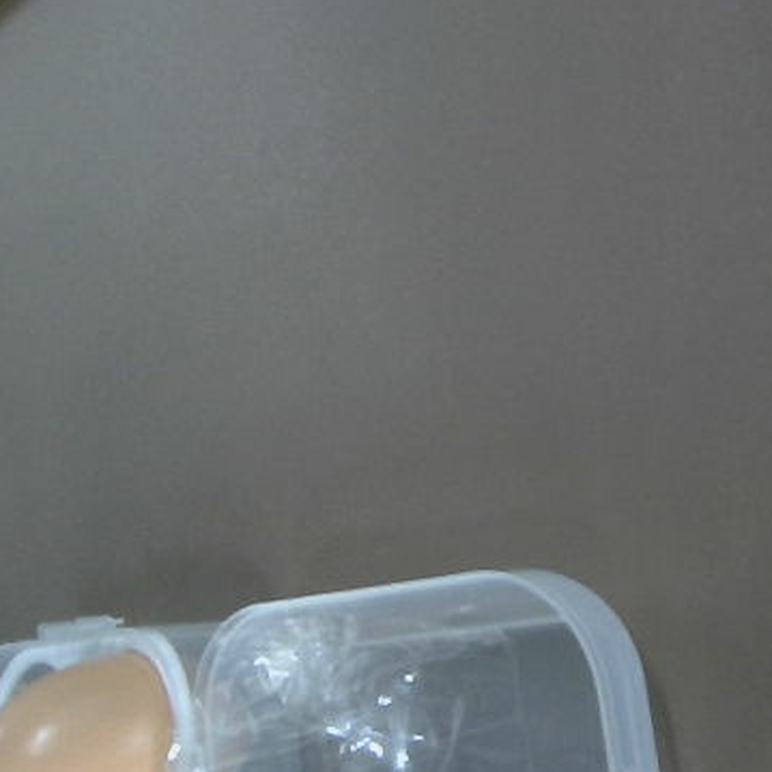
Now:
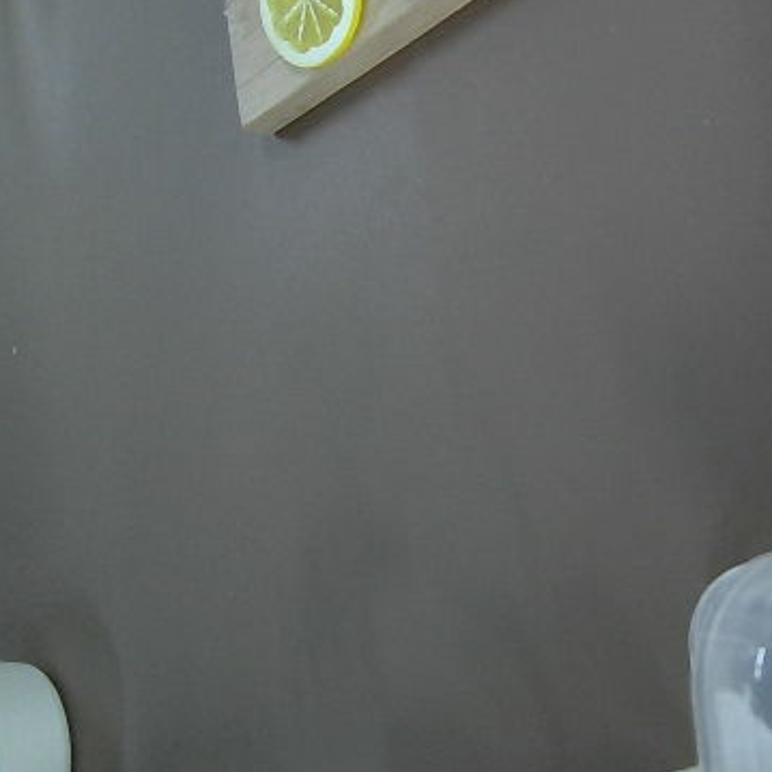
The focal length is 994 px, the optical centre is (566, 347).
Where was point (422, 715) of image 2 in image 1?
out of view
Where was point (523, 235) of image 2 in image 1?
out of view
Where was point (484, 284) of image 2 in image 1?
out of view
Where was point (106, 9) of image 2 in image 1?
out of view
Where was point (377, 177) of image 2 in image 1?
out of view
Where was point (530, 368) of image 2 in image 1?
out of view
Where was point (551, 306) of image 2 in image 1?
out of view
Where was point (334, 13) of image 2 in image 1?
out of view
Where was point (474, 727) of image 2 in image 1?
out of view
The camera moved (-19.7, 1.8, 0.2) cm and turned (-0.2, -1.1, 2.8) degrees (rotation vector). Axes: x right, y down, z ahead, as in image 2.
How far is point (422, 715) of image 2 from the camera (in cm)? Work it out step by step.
Match in image 1: out of view, so can't triangulate
Depth ≈ 39.3 cm
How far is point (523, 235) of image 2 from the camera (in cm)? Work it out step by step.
Match in image 1: out of view, so can't triangulate
Depth ≈ 37.7 cm
